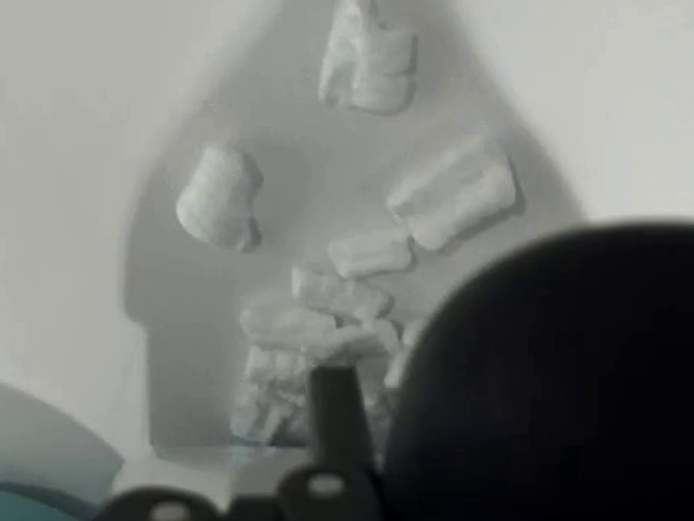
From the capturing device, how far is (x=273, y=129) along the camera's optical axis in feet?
0.982

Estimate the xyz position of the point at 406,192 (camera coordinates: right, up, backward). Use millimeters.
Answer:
(16, 19, -303)

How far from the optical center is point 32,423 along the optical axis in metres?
0.352

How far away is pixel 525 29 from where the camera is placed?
0.282 metres

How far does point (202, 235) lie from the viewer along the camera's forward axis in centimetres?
31.4

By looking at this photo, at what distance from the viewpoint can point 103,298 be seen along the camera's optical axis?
32.8 cm

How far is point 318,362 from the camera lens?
1.082ft

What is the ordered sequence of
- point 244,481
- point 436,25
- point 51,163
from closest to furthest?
point 436,25, point 51,163, point 244,481

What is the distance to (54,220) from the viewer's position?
319 millimetres

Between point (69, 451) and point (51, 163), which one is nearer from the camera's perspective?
point (51, 163)

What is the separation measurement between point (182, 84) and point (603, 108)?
0.114m

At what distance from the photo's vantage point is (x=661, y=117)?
289 millimetres

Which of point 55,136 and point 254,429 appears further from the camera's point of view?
point 254,429

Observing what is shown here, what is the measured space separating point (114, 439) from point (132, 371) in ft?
0.094

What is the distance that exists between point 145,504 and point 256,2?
0.637ft

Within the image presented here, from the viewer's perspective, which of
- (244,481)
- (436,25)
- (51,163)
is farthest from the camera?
(244,481)

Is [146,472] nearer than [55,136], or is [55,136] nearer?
[55,136]

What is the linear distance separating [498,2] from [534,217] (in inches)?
2.39

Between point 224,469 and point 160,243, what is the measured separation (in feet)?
0.274

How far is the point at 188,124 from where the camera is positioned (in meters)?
0.301

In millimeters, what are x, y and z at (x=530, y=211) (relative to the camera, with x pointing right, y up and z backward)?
(51, 13, -303)

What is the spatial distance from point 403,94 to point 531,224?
0.171ft

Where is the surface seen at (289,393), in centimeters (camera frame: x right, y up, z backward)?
(-1.9, -4.3, -33.6)
